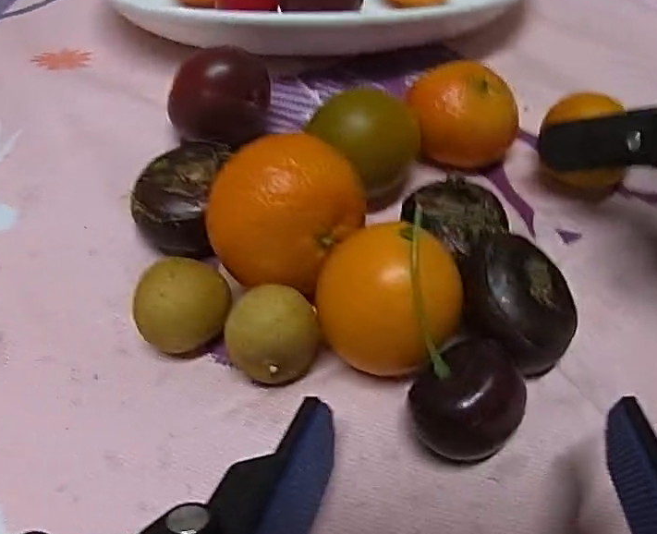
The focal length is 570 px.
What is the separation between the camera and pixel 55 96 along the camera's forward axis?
9.25 inches

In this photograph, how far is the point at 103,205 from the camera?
0.640ft

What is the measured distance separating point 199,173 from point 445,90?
89 mm

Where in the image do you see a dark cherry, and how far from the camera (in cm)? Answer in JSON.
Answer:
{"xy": [468, 401], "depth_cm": 12.2}

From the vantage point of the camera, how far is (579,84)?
0.245 meters

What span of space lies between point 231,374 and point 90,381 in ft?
0.141

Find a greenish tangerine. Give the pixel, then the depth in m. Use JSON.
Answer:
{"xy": [368, 135], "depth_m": 0.175}

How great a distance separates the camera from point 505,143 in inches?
7.67

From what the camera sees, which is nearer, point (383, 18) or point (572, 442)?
point (572, 442)

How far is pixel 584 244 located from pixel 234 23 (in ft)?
0.514

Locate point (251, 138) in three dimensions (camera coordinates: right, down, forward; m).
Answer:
(-0.030, -0.048, 0.209)

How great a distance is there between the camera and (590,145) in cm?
16.4

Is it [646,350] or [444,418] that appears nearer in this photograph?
[444,418]

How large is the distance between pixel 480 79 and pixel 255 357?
126 millimetres

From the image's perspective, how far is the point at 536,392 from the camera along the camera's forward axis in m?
0.144

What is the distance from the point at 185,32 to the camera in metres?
0.226

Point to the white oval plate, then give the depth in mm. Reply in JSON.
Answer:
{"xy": [477, 18], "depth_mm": 230}

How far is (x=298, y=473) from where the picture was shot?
0.100 meters

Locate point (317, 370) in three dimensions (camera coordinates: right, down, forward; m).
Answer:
(-0.003, 0.028, 0.153)

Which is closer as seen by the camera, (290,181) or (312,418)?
(312,418)
